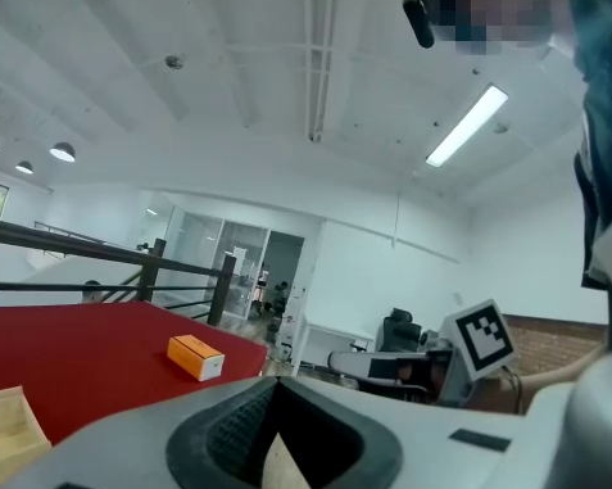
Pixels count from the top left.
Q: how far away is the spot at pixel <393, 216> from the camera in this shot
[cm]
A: About 291.1 centimeters.
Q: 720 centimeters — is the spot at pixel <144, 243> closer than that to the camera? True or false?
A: true
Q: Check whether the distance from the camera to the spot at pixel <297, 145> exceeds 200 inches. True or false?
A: false
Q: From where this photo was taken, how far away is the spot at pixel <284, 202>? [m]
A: The camera is 2.843 meters from the spot at pixel <284, 202>.
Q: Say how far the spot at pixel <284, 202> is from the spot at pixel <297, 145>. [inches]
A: Approximately 40.8 inches.
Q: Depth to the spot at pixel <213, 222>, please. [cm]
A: That's 477.2 centimeters.
